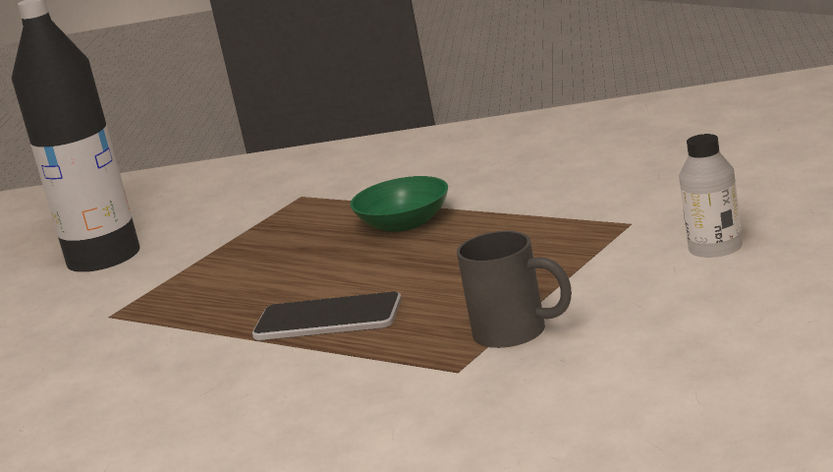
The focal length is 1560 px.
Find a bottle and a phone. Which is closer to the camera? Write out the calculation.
Bottle: at (72, 145), depth ≈ 174.3 cm
Phone: at (327, 316), depth ≈ 153.9 cm
Comparison: 153.9 < 174.3
Closer to the camera: phone
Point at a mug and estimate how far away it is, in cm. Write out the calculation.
Pixel: (507, 288)
Endpoints: (506, 231), (527, 341)
Apparent size = √((527 - 506)² + (341 - 231)²) = 112 px
Real size ≈ 10.5 cm
Depth = focal length × real size / apparent size = 1560 × 10.5 / 112 = 146.2 cm
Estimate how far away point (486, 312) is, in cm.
141.2
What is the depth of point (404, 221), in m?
1.703
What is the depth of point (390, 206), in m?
1.785
